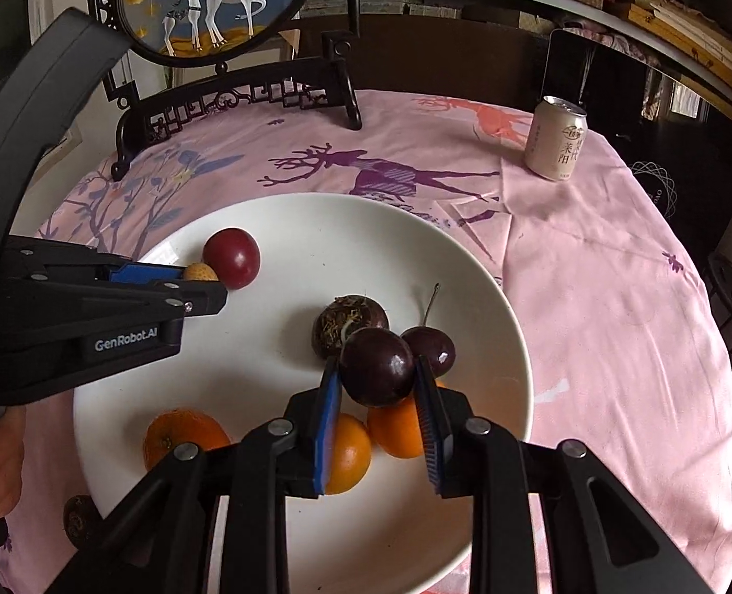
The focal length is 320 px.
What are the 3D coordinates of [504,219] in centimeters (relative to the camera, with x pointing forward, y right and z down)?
(24.1, 11.3, -6.3)

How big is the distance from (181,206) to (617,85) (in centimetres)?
273.8

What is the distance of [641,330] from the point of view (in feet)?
0.57

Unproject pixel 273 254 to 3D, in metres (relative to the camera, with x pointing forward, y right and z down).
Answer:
(0.219, -0.066, -0.029)

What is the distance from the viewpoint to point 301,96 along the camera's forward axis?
406 millimetres

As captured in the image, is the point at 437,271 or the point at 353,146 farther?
the point at 353,146

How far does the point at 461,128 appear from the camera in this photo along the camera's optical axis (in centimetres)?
38.3

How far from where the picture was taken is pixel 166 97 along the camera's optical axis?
0.35 meters

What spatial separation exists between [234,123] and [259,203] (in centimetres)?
31.4

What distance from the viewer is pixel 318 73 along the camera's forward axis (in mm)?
379

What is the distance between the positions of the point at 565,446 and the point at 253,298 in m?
0.19

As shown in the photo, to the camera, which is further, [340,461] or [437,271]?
[437,271]

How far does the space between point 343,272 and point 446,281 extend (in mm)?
68

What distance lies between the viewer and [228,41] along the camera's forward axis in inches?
12.26

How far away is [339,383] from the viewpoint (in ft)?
0.37

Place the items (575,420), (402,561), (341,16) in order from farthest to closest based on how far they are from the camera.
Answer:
(341,16), (575,420), (402,561)

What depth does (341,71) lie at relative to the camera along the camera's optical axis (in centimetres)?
36.4

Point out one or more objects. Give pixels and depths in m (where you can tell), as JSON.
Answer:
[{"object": "dark cherry", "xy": [432, 350]}, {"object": "dark plum", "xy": [378, 368], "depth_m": 0.105}]
